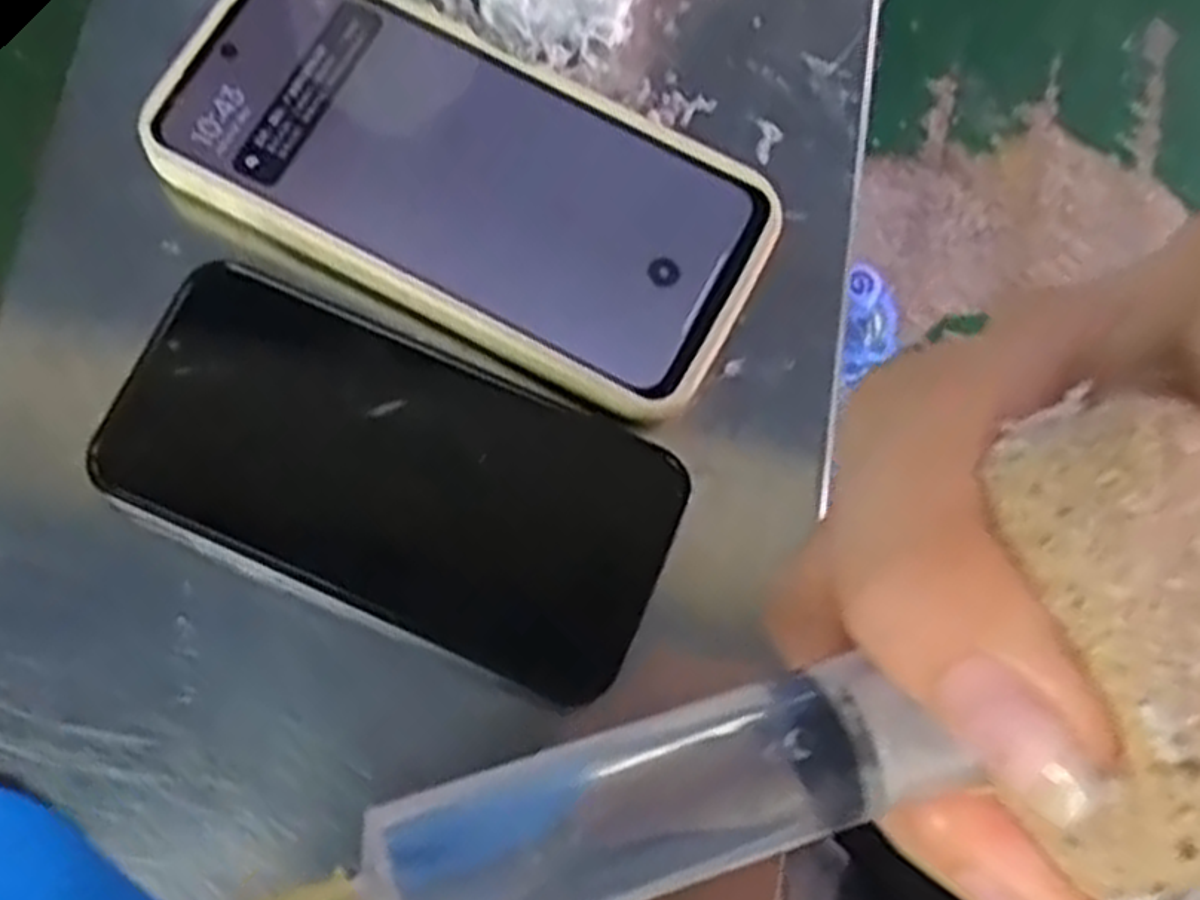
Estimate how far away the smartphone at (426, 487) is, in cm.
30.4
